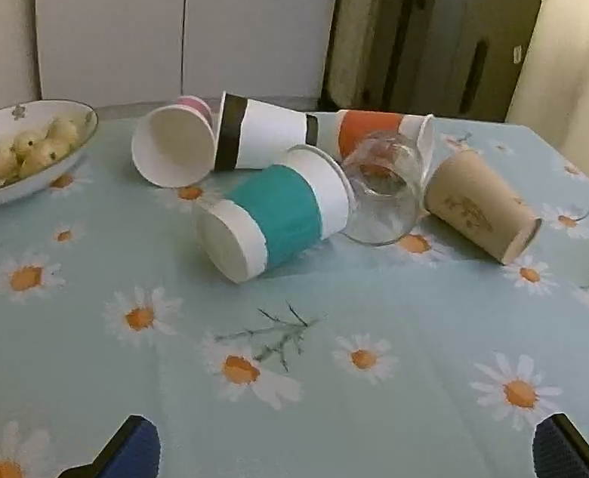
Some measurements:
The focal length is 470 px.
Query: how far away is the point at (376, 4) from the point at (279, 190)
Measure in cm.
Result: 121.6 cm.
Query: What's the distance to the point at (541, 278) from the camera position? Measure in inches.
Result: 14.0 in.
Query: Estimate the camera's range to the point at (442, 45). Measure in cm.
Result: 110.2 cm.
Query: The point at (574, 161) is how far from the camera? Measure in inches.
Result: 41.7 in.
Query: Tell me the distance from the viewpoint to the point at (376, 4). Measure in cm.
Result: 127.9 cm.
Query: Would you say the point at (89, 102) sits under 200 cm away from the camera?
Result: Yes.
